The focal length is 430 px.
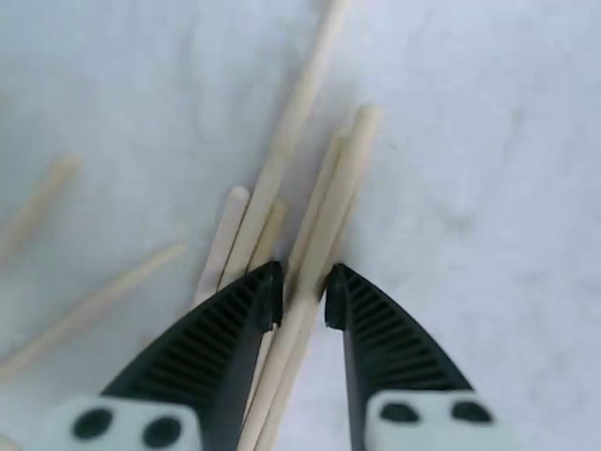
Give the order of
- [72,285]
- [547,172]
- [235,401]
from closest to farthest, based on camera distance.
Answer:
[235,401], [547,172], [72,285]

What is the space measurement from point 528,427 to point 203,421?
4.86 inches

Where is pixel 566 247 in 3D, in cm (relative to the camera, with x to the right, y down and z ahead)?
(7.8, 0.8, 12.4)

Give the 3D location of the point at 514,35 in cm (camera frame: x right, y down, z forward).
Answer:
(5.4, -4.6, 10.6)

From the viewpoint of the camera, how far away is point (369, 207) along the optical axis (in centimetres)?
12.5

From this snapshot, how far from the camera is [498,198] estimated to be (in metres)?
0.120

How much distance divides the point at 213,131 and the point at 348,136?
39mm

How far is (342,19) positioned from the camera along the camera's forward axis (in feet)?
0.357

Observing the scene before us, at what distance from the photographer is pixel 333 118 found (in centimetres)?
11.8

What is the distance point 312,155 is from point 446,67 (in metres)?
0.042

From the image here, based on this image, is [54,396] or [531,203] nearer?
[531,203]

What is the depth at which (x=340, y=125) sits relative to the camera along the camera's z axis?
11.8 cm

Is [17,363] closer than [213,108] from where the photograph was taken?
No

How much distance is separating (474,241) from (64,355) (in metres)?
0.142

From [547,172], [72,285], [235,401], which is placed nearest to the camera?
[235,401]

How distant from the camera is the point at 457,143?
0.116 m

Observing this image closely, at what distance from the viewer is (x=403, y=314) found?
106mm

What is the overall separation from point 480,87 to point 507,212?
0.118ft

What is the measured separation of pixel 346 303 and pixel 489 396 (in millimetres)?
71

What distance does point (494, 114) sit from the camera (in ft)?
0.371

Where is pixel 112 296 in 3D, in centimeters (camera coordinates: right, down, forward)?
(-6.1, 2.6, 14.2)

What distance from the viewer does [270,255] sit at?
136mm

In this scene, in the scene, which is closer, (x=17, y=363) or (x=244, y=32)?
(x=244, y=32)
